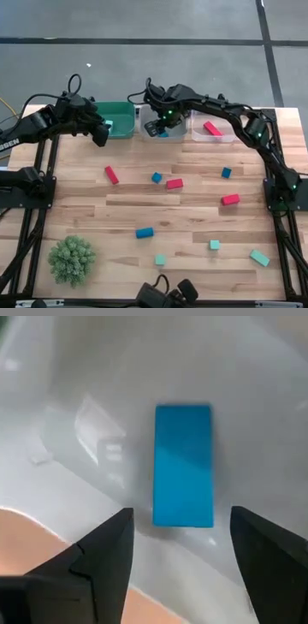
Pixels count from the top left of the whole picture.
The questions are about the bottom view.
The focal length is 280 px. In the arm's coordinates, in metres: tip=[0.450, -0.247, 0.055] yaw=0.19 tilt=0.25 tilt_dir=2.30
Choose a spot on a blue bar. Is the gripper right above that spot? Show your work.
Blue bar: at (184, 464)
Where the gripper would land: (189, 501)
Gap right in the picture ≈ -0.003 m
Gap up in the picture ≈ 0.018 m
Picture right, in the arm's axes = (cos(yaw), sin(yaw)) = (cos(0.19), sin(0.19)) = (0.982, 0.189)
Picture up, in the arm's axes = (-sin(yaw), cos(yaw)) = (-0.189, 0.982)
Move = gap right · picture right + gap up · picture up = -0.003 · (0.982, 0.189) + 0.018 · (-0.189, 0.982) = (-0.006, 0.017) m
Target = tip + move = (0.450, -0.247) + (-0.006, 0.017) = (0.444, -0.230) m
Distance to move = √((-0.006)² + 0.017²) = 0.018 m
Lined up (within 0.02 m)? 0.018 < 0.02, so yes
